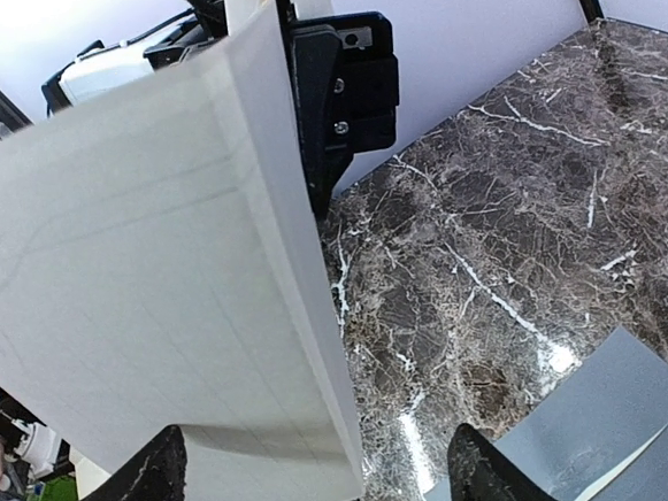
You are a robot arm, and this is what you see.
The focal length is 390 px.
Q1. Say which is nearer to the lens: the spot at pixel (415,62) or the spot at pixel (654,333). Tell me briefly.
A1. The spot at pixel (654,333) is nearer.

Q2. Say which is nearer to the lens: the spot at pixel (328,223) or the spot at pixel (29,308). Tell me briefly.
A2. The spot at pixel (29,308) is nearer.

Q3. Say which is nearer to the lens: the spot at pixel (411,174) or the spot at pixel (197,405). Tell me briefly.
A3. The spot at pixel (197,405) is nearer.

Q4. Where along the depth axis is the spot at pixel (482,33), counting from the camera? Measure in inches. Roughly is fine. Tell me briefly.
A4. Maybe 24 inches.

